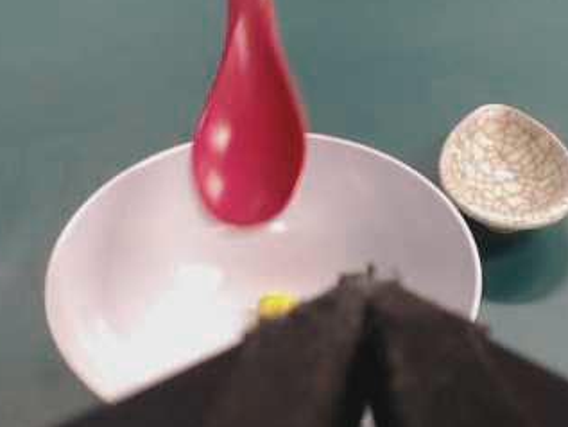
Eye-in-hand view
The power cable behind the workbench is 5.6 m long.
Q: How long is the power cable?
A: The power cable is 5.6 m long.
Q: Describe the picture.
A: A glossy red spoon hangs over a large whitish bowl with a small yellow item in it, beside a small crackle-patterned bowl on a teal surface, with a dark gripper in the foreground.
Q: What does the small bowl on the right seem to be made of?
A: It seems to be made of glazed ceramic with a crackle finish.
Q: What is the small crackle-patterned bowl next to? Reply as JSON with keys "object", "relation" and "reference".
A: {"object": "small crackle-patterned bowl", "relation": "next to", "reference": "large white bowl"}
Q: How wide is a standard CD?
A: 12 cm across
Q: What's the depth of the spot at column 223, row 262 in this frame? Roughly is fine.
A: 37 cm
